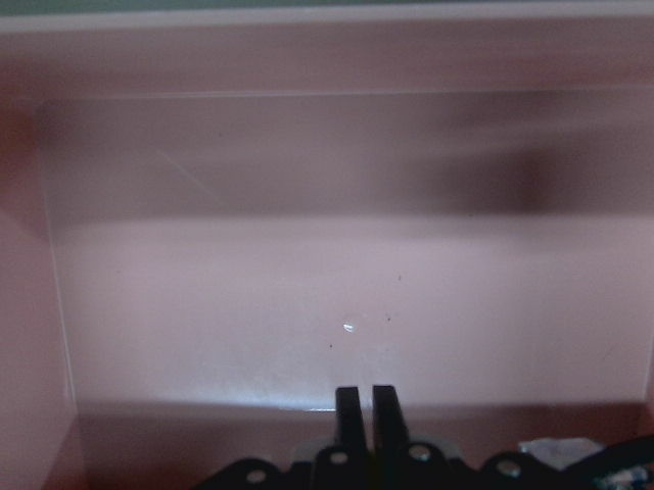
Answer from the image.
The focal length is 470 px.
Input: Camera-to-spot at pixel (x=474, y=461) range, in cm? Digits only.
Output: 24.7
Input: Next, the distance between the spot at pixel (x=366, y=44) and the spot at pixel (x=19, y=37). Use cm. Digits only.
Output: 8.9
Input: How much extra distance from the camera does the spot at pixel (x=24, y=383) have compared with the spot at pixel (x=19, y=37), in cm? Digits only.
Output: 9.5
Input: Do you think the spot at pixel (x=449, y=307) or the spot at pixel (x=366, y=44) is closer to the camera?
Output: spot at pixel (x=366, y=44)
Input: Find the real distance, not the image one, between the spot at pixel (x=24, y=383) and the spot at pixel (x=474, y=461). Use cm. Digits only.
Output: 22.2
Input: More than 8.4 cm between the camera and the spot at pixel (x=556, y=62)? Reply YES or NO.
Output: YES
Input: Tell me the distance between the camera and the spot at pixel (x=150, y=157). Use cm. Digits only.
Output: 22.3
